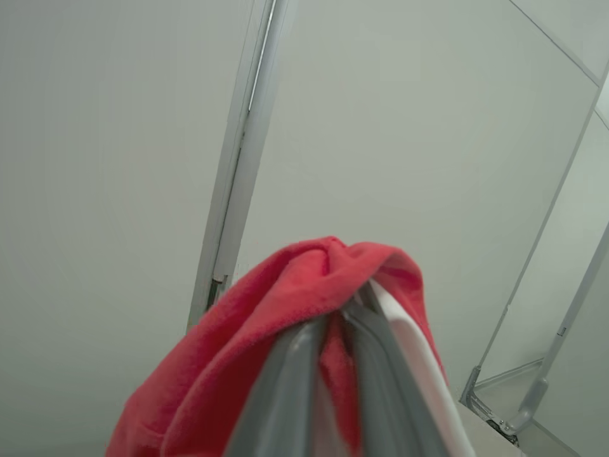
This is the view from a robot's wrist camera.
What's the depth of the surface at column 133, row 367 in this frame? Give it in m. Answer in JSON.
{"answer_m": 0.613}
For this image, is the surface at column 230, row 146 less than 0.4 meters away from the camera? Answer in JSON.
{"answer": false}
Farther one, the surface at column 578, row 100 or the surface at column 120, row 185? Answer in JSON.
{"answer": "surface at column 578, row 100"}
